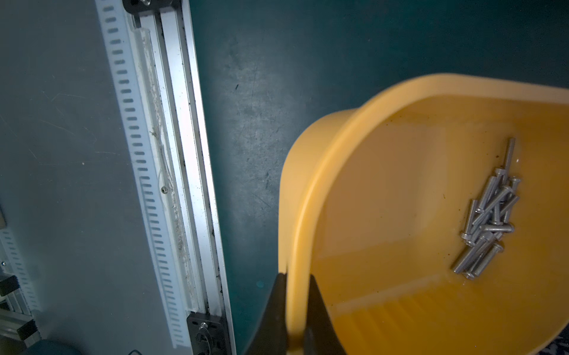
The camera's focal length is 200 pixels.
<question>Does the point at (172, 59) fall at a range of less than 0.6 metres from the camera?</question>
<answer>yes</answer>
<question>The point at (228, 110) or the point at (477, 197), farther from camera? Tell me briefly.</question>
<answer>The point at (228, 110), by depth.</answer>
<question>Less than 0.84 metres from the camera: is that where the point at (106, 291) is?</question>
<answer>yes</answer>
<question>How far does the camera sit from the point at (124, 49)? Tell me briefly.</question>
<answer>Somewhere near 0.253 metres.</answer>
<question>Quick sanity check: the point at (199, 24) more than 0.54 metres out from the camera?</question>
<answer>no</answer>
